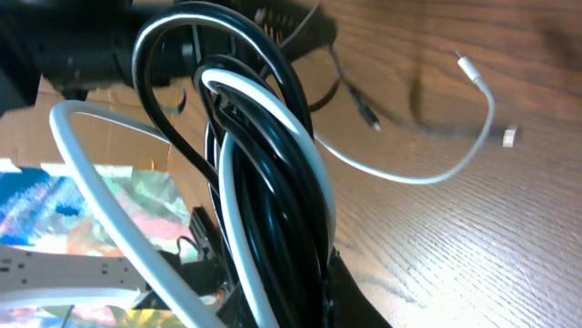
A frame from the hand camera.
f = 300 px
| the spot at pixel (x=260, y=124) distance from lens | 3.1 inches |
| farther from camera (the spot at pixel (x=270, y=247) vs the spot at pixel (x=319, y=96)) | the spot at pixel (x=319, y=96) |
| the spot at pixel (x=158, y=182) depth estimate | 40.4 inches |
